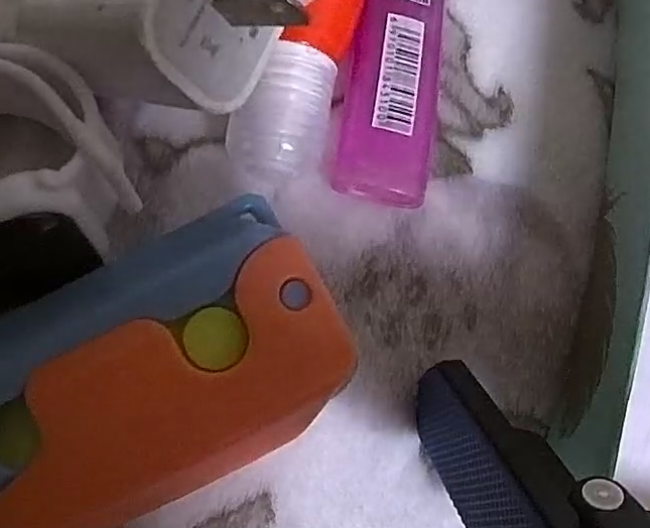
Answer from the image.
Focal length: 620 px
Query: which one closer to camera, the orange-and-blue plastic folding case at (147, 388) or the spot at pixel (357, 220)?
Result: The nearer one is the orange-and-blue plastic folding case at (147, 388).
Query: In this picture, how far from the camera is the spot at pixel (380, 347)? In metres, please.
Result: Maybe 0.124 m.
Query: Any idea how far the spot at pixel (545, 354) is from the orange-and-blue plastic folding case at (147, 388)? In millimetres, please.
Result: About 86 mm.
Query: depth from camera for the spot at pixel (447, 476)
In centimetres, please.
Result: 11.2 cm, roughly.
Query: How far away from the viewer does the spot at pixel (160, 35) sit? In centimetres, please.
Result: It's about 8.3 cm away.
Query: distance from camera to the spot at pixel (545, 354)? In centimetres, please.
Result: 13.1 cm.
